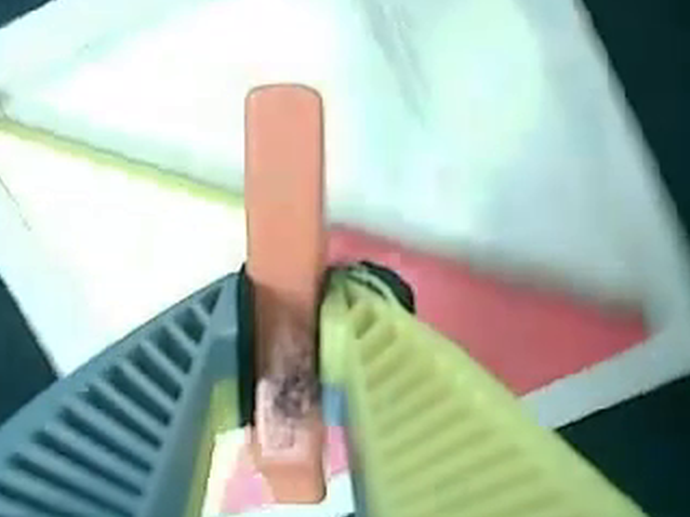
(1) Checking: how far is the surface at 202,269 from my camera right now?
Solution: 7.6 inches
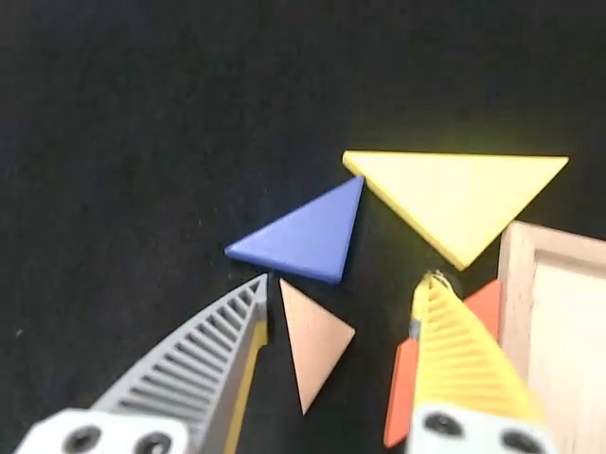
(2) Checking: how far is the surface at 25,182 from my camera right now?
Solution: 7.3 inches
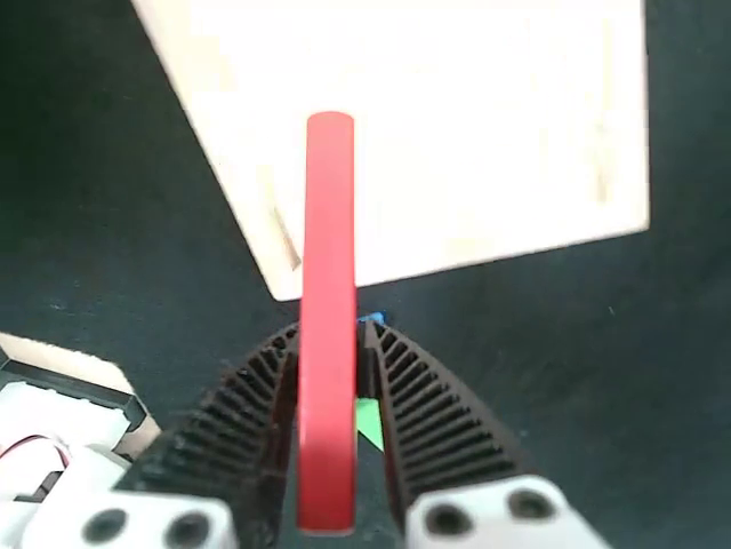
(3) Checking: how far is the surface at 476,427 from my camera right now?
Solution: 3.7 inches
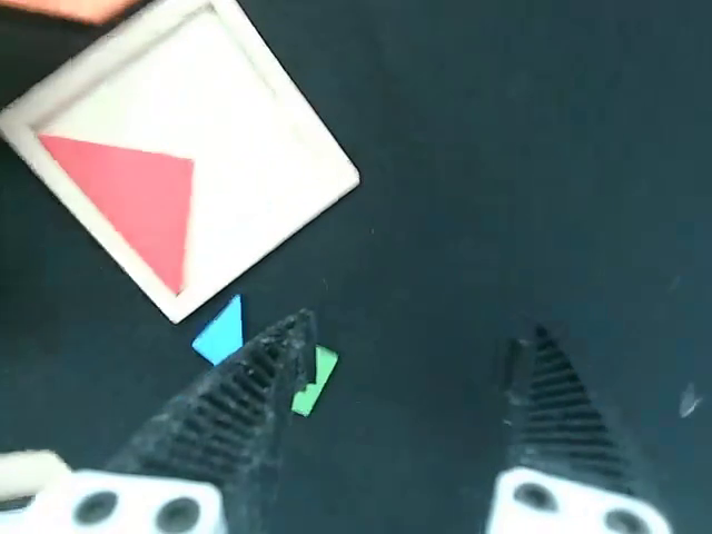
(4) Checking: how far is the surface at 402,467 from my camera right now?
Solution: 11.7 inches
